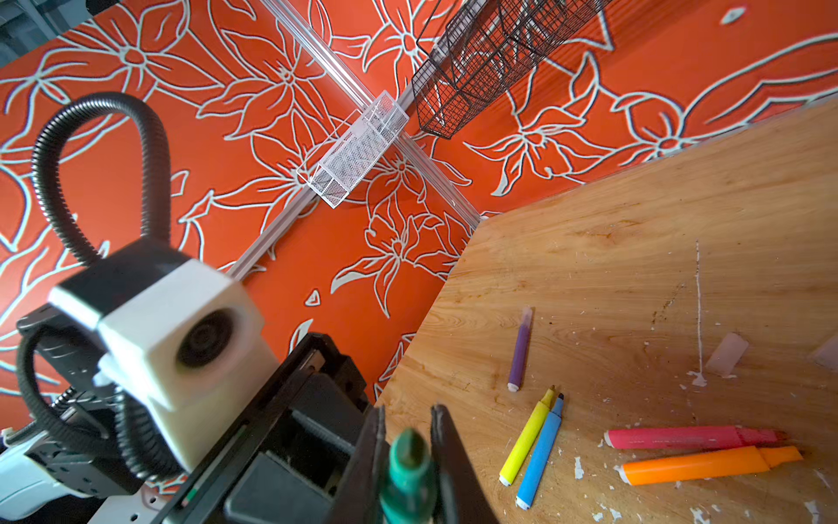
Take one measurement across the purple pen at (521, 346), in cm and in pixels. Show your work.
Real span: about 13.7 cm
Edges: (512, 391), (530, 307)
Span in the image = sqrt((530 - 512)^2 + (391 - 307)^2) = 86 px
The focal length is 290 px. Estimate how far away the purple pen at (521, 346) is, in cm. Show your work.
Depth = focal length * real span / span in the image = 290 * 13.7 / 86 = 46.2 cm
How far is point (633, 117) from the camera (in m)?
0.51
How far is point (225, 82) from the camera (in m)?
0.69
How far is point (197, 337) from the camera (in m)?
0.09
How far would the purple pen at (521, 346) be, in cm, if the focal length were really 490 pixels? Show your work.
Depth = focal length * real span / span in the image = 490 * 13.7 / 86 = 78.1 cm
